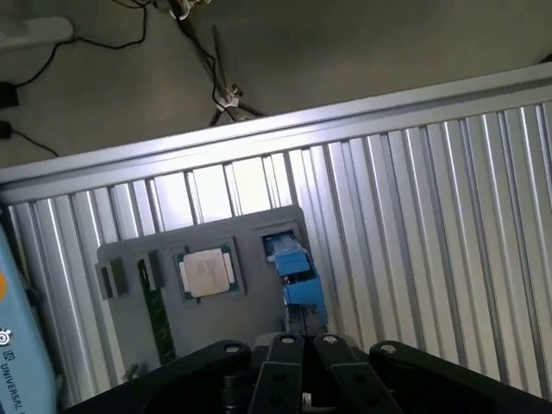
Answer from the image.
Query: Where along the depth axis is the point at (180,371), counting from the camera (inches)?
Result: The camera is 3.5 inches from the point at (180,371).
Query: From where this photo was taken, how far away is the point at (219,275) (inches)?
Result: 12.6 inches.
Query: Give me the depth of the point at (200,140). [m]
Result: Roughly 0.335 meters from the viewpoint.
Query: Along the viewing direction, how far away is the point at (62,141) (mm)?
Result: Close to 1159 millimeters.
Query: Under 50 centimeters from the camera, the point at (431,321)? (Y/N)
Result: Y
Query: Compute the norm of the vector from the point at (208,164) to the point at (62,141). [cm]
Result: Somewhere around 107.8 centimeters.
